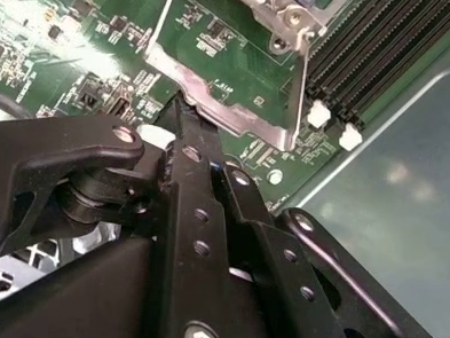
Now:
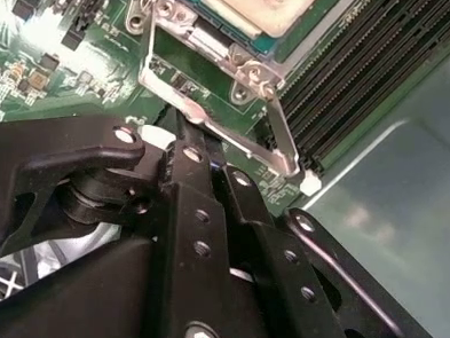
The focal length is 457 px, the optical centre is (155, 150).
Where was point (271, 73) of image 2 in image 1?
[312, 20]
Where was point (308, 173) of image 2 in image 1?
[348, 127]
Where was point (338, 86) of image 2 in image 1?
[381, 35]
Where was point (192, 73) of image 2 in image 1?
[230, 20]
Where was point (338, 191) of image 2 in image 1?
[378, 148]
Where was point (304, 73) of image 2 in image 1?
[346, 20]
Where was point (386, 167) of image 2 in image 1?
[431, 119]
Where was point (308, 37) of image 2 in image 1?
out of view
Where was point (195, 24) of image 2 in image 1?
out of view
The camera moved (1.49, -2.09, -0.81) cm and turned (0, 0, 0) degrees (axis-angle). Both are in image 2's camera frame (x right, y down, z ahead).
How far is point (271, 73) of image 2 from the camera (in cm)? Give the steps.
Same point in image 1: (312, 20)
Lens distortion: small
With the camera's turn undone = (312, 20) rotated by (0, 0, 0) degrees = (312, 20)
Parallax in y = 20 − 73 = -53 px
Pixels from centre = 20 − 150 = -130 px
Depth = (focal length × move down − pixels from centre × move ahead) / parallax = (457 × (-2.09) − (-130) × (-0.81)) / (-53) = (-955.13 − 105.3) / (-53) = -1060.43 / (-53) = 20.0 cm
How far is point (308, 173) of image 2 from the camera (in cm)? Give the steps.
Same point in image 1: (348, 127)
Lens distortion: small
With the camera's turn undone = (348, 127) rotated by (0, 0, 0) degrees = (348, 127)
Parallax in y = 127 − 173 = -46 px
Pixels from centre = 127 − 150 = -23 px
Depth = (focal length × move down − pixels from centre × move ahead) / parallax = (457 × (-2.09) − (-23) × (-0.81)) / (-46) = (-955.13 − 18.63) / (-46) = -973.76 / (-46) = 21.2 cm
